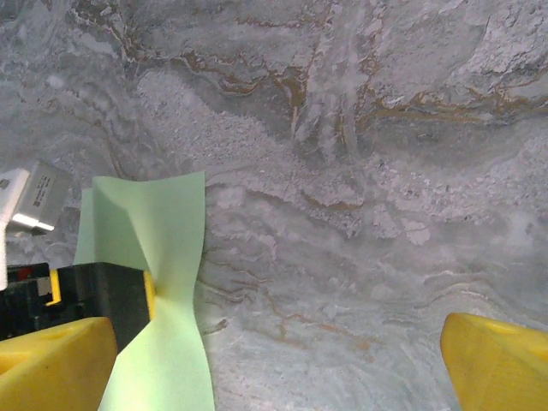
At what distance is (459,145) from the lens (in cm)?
17.5

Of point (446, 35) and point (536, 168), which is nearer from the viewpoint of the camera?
point (536, 168)

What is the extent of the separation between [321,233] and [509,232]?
97 millimetres

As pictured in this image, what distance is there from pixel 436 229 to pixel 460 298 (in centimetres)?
3.6

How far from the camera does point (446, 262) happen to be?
173mm

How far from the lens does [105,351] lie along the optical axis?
0.090 m

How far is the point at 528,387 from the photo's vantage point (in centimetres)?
6.4

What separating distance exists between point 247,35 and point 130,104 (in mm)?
127

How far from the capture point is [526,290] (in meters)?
0.157

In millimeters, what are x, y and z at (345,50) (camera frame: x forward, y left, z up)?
(210, -44, 98)

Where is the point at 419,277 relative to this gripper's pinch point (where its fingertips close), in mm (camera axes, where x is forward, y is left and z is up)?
(85, -77, -3)

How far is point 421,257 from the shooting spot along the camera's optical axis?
179 mm

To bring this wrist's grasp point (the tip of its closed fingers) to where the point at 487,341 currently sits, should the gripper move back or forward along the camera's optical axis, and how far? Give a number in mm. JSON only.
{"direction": "back", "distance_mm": 18}

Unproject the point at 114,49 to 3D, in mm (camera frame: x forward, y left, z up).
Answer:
(319, 155, 151)

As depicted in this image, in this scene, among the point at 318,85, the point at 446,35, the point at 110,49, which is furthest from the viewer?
the point at 110,49

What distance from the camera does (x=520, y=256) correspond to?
0.521ft

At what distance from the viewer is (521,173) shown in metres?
0.161

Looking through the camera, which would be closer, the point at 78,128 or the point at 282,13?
the point at 282,13

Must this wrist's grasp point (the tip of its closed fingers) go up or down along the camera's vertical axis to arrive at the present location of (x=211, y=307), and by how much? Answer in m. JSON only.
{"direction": "down", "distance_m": 0.038}

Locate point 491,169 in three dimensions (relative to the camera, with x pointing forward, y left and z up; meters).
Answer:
(0.168, -0.110, 0.019)

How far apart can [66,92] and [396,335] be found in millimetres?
384

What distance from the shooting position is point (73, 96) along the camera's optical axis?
34.3 centimetres

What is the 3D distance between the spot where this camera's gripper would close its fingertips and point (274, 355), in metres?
0.134

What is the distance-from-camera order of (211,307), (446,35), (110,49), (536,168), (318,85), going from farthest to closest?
1. (110,49)
2. (211,307)
3. (318,85)
4. (446,35)
5. (536,168)

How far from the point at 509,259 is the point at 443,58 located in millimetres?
111

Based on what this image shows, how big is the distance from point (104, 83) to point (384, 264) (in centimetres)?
30.3

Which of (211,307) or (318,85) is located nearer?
(318,85)
